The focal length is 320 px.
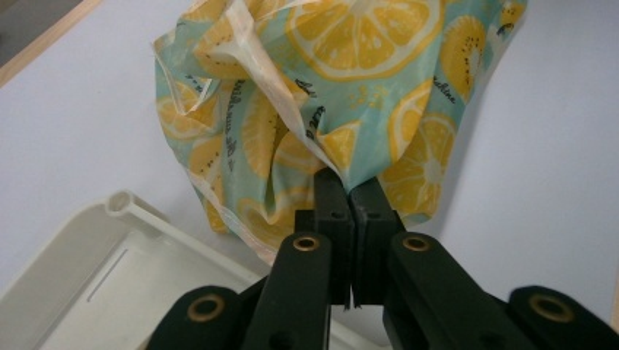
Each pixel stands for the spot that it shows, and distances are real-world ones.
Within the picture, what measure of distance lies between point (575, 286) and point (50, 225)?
0.32 metres

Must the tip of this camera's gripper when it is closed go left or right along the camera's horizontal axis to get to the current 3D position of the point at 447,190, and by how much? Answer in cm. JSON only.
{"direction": "right", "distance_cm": 7.0}

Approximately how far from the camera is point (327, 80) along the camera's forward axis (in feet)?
0.32

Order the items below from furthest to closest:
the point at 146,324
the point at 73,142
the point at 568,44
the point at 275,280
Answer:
the point at 73,142
the point at 568,44
the point at 146,324
the point at 275,280

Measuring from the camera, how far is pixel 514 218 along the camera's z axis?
16.8 cm

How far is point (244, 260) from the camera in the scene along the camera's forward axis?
0.607 ft

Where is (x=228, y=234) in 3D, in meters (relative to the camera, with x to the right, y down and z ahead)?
(-0.049, 0.037, 0.194)

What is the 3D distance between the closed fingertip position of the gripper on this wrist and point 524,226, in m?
0.12

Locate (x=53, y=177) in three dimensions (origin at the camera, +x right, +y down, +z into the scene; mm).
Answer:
(-198, 2, 243)

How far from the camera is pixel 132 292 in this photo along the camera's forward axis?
18.5 centimetres

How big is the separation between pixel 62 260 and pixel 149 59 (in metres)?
0.19

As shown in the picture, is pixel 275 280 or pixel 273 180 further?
pixel 273 180

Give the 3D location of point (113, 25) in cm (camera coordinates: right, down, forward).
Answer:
(-20.5, -15.7, 33.0)

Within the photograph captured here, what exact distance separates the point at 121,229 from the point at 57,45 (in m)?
0.26

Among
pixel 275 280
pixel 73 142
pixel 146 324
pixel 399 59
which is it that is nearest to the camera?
pixel 275 280

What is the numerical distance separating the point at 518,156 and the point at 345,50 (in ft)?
0.48

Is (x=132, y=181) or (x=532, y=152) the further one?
(x=132, y=181)

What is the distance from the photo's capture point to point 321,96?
3.80 inches

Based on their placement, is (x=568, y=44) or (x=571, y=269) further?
(x=568, y=44)

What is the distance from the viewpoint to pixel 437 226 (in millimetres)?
173

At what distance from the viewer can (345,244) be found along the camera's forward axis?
0.08m

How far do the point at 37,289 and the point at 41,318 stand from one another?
20mm

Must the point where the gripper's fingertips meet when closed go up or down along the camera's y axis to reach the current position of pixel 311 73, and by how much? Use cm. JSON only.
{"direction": "up", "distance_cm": 3.7}

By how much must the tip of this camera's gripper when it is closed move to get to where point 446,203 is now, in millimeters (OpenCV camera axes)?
(67, 10, 66)

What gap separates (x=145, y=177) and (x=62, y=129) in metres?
0.11

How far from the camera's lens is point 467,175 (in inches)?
7.25

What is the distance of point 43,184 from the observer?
0.791ft
